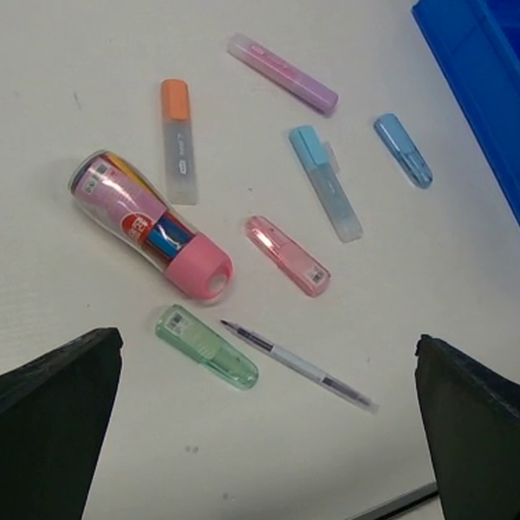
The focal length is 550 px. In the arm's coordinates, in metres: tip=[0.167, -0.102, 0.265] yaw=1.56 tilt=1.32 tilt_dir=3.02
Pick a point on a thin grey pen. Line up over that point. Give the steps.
Thin grey pen: at (294, 366)
Where the gripper would land: (138, 449)
Offset right in the image ≈ 0.112 m
Offset up in the image ≈ 0.069 m
Image right, in the arm's axes = (cos(yaw), sin(yaw)) = (cos(1.56), sin(1.56)) = (0.011, 1.000)
Image up, in the arm's axes = (-sin(yaw), cos(yaw)) = (-1.000, 0.011)
Move = offset right × image right + offset up × image up = 0.112 × (0.011, 1.000) + 0.069 × (-1.000, 0.011) = (-0.068, 0.113) m
New position = tip + move = (0.167, -0.102) + (-0.068, 0.113) = (0.099, 0.011) m
Length of the move = √((-0.068)² + 0.113²) = 0.132 m
Already lined up (within 0.02 m)? 0.132 ≥ 0.02, so no
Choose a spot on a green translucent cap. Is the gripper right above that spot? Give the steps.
Green translucent cap: at (207, 345)
Where the gripper would land: (138, 449)
Offset right in the image ≈ 0.039 m
Offset up in the image ≈ 0.074 m
Image right, in the arm's axes = (cos(yaw), sin(yaw)) = (cos(1.56), sin(1.56)) = (0.011, 1.000)
Image up, in the arm's axes = (-sin(yaw), cos(yaw)) = (-1.000, 0.011)
Move = offset right × image right + offset up × image up = 0.039 × (0.011, 1.000) + 0.074 × (-1.000, 0.011) = (-0.074, 0.040) m
New position = tip + move = (0.167, -0.102) + (-0.074, 0.040) = (0.093, -0.062) m
Length of the move = √((-0.074)² + 0.040²) = 0.084 m
Lined up (within 0.02 m)? 0.084 ≥ 0.02, so no
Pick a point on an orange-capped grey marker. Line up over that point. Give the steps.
Orange-capped grey marker: at (178, 140)
Where the gripper would land: (138, 449)
Offset right in the image ≈ 0.001 m
Offset up in the image ≈ 0.246 m
Image right, in the arm's axes = (cos(yaw), sin(yaw)) = (cos(1.56), sin(1.56)) = (0.011, 1.000)
Image up, in the arm's axes = (-sin(yaw), cos(yaw)) = (-1.000, 0.011)
Move = offset right × image right + offset up × image up = 0.001 × (0.011, 1.000) + 0.246 × (-1.000, 0.011) = (-0.246, 0.004) m
New position = tip + move = (0.167, -0.102) + (-0.246, 0.004) = (-0.079, -0.098) m
Length of the move = √((-0.246)² + 0.004²) = 0.246 m
Already lined up (within 0.02 m)? 0.246 ≥ 0.02, so no
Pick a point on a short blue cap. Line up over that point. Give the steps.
Short blue cap: at (401, 150)
Where the gripper would land: (138, 449)
Offset right in the image ≈ 0.222 m
Offset up in the image ≈ 0.298 m
Image right, in the arm's axes = (cos(yaw), sin(yaw)) = (cos(1.56), sin(1.56)) = (0.011, 1.000)
Image up, in the arm's axes = (-sin(yaw), cos(yaw)) = (-1.000, 0.011)
Move = offset right × image right + offset up × image up = 0.222 × (0.011, 1.000) + 0.298 × (-1.000, 0.011) = (-0.296, 0.225) m
New position = tip + move = (0.167, -0.102) + (-0.296, 0.225) = (-0.129, 0.123) m
Length of the move = √((-0.296)² + 0.225²) = 0.372 m
Already lined up (within 0.02 m)? 0.372 ≥ 0.02, so no
